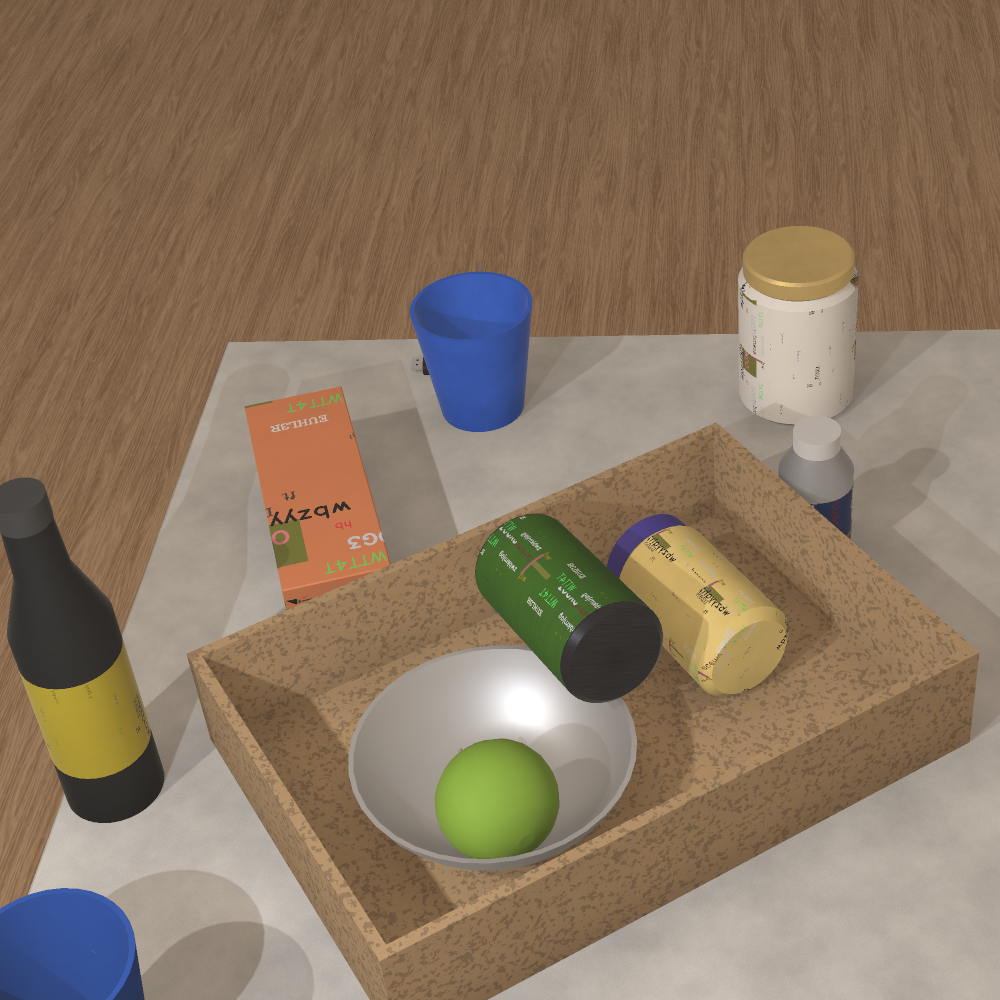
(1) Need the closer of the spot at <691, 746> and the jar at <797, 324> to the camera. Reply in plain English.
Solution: Of the spot at <691, 746> and the jar at <797, 324>, nearest the camera position is the spot at <691, 746>.
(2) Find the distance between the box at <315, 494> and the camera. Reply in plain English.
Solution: In camera coordinates, the box at <315, 494> has a depth of 119 centimetres.
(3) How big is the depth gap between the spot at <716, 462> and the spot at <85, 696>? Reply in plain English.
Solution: The difference in camera distance, the spot at <716, 462> minus the spot at <85, 696>, is 19 centimetres.
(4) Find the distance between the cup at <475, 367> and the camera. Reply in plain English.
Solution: Measured from the camera, the cup at <475, 367> is 130 centimetres away.
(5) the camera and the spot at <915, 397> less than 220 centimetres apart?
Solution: Yes
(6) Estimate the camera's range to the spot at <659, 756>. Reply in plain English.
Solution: Relative to the camera, the spot at <659, 756> sits at a depth of 109 centimetres.
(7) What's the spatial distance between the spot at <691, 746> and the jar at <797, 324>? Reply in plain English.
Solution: Straight-line distance, the spot at <691, 746> to the jar at <797, 324>: 33 centimetres.
